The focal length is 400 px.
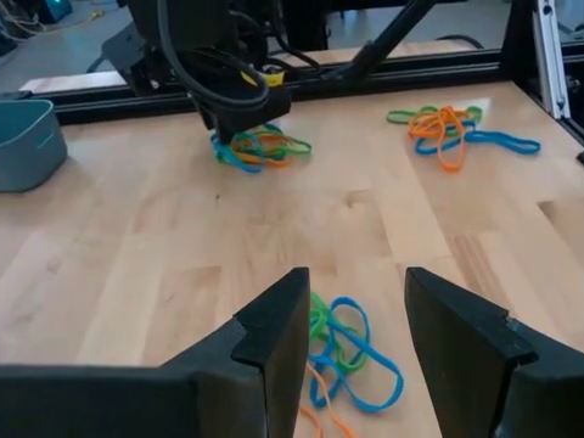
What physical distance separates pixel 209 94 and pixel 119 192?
0.582 feet

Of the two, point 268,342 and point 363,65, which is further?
point 363,65

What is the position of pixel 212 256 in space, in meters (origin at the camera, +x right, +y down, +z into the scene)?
(-0.066, 0.031, 0.338)

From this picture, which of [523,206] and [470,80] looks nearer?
[523,206]

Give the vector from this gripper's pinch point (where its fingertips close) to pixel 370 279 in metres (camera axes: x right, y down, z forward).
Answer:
(0.042, 0.026, 0.191)

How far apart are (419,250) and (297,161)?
174 millimetres

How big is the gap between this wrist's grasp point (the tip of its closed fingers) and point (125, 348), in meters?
0.229

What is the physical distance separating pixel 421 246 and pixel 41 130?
40.6 centimetres

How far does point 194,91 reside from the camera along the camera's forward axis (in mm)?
305

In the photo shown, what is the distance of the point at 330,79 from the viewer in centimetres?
52.2

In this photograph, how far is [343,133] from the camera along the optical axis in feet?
1.515

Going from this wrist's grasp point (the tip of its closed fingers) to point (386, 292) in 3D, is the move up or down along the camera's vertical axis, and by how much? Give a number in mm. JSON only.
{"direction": "down", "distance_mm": 34}

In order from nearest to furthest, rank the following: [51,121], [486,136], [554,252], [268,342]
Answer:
1. [268,342]
2. [554,252]
3. [486,136]
4. [51,121]

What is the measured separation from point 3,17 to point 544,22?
485.1 centimetres

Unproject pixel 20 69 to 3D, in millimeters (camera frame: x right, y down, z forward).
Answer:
(-2128, -1172, 3263)

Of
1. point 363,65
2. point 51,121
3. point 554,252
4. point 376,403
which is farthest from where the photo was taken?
point 363,65

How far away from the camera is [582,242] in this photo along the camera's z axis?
0.297m

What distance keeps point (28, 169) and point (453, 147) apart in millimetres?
449

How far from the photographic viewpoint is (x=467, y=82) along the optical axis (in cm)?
51.9

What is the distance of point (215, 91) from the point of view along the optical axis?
0.323 m

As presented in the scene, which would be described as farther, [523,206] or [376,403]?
[523,206]

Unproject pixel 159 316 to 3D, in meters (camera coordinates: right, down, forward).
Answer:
(-0.096, 0.072, 0.298)

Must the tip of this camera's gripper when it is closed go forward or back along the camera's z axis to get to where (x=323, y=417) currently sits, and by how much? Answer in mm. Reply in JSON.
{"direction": "forward", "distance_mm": 119}

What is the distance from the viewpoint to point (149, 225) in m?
0.378

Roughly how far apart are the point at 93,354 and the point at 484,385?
283 millimetres

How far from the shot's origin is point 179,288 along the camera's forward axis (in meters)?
0.316

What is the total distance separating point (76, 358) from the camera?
0.280 m
